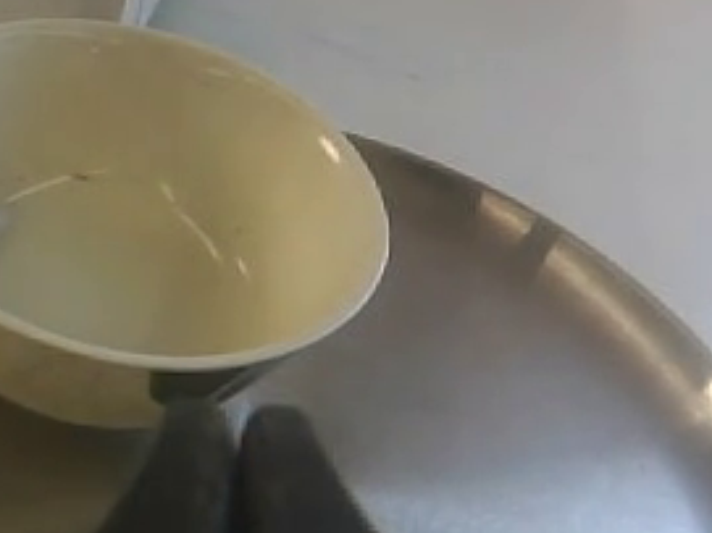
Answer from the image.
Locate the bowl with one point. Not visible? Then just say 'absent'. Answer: (132, 219)
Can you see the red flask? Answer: no
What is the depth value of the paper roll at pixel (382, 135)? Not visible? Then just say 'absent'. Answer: absent
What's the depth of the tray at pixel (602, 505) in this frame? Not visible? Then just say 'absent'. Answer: 321 millimetres
